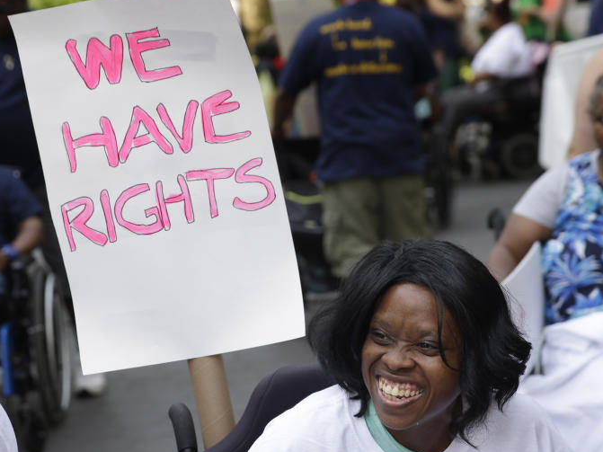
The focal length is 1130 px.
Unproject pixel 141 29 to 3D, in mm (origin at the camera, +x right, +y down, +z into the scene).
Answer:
(-338, -416, 2384)

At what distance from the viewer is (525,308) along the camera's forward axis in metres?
2.96

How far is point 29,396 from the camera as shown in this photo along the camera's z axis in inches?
210

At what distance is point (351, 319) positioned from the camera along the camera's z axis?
6.83 feet

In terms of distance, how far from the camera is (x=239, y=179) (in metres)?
2.39

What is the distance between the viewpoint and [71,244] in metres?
2.31

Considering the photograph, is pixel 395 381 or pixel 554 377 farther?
pixel 554 377

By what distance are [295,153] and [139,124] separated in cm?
452

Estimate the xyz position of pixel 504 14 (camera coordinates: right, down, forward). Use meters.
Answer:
(1.96, -2.04, 11.04)

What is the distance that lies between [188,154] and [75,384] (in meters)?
3.51

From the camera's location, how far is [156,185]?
7.76ft

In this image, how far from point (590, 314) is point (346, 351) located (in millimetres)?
1208

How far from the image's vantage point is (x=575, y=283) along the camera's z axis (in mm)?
3162

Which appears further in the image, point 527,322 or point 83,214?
point 527,322

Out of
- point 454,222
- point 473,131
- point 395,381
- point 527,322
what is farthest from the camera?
point 473,131

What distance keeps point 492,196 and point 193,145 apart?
8262 mm

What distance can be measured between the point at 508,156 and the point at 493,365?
9.10 m

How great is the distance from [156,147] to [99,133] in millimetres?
123

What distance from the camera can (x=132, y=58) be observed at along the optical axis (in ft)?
7.79

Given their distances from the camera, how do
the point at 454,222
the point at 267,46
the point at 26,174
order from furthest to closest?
the point at 454,222 → the point at 267,46 → the point at 26,174

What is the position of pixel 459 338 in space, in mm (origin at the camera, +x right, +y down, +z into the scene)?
(279, 199, 2008)

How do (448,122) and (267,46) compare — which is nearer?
(267,46)

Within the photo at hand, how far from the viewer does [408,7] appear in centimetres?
929
